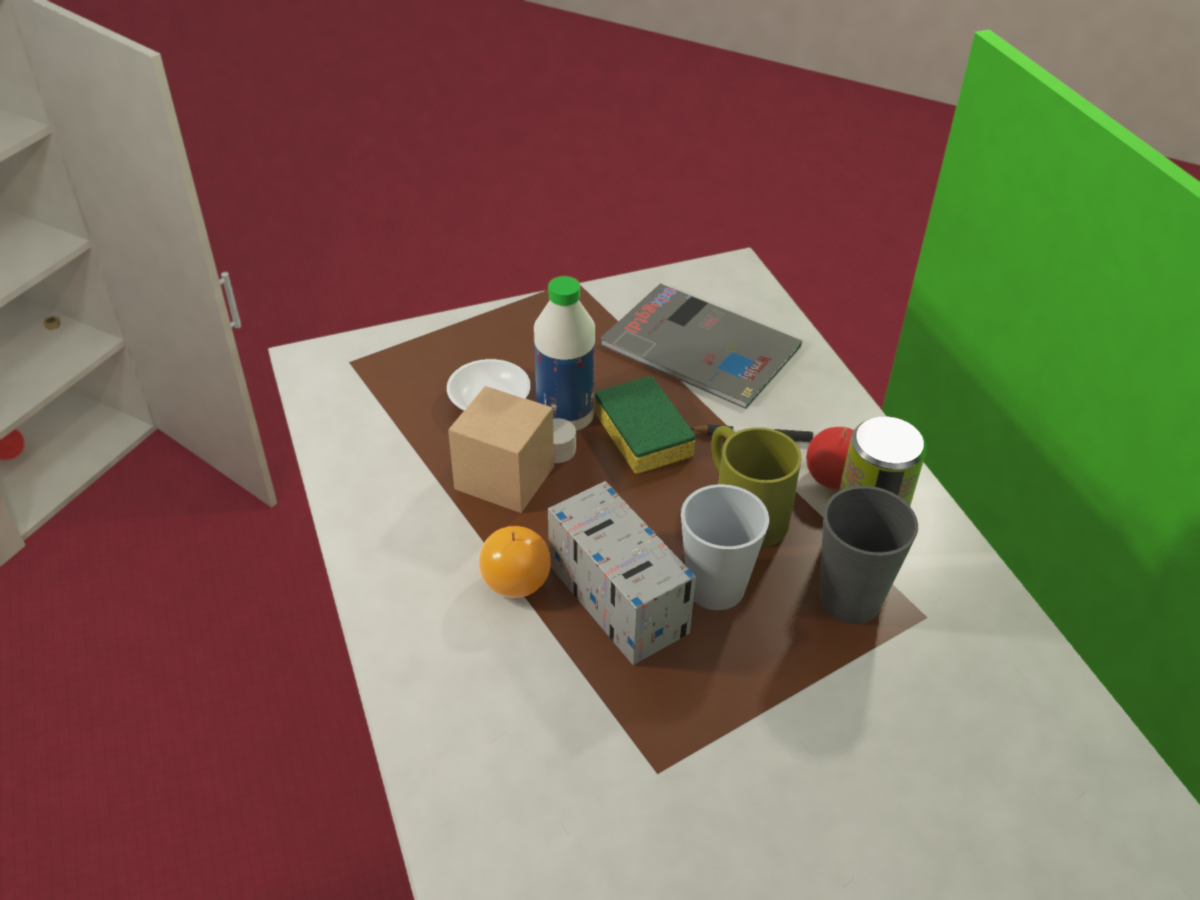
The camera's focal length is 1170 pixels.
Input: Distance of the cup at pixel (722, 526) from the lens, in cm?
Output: 105.2 centimeters
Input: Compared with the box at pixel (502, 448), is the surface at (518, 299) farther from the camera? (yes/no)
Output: yes
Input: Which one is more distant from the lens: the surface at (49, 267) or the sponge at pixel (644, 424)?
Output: the surface at (49, 267)
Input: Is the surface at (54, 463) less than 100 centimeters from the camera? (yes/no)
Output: no
